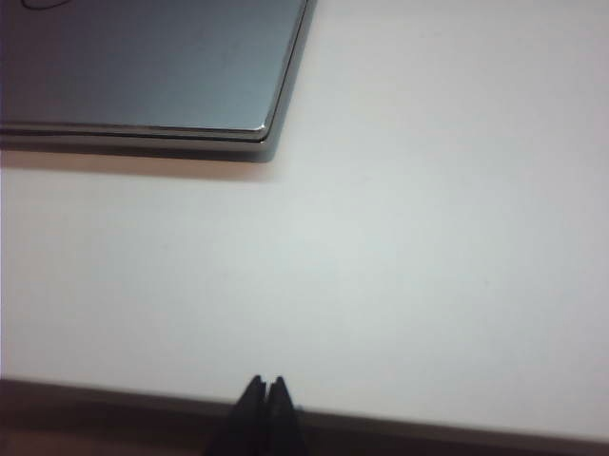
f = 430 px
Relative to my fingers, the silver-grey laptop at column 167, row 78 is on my left.
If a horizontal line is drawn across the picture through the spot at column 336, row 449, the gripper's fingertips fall above it.
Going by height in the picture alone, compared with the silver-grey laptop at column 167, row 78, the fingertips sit lower.
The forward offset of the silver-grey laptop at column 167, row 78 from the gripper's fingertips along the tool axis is 0.152 metres.
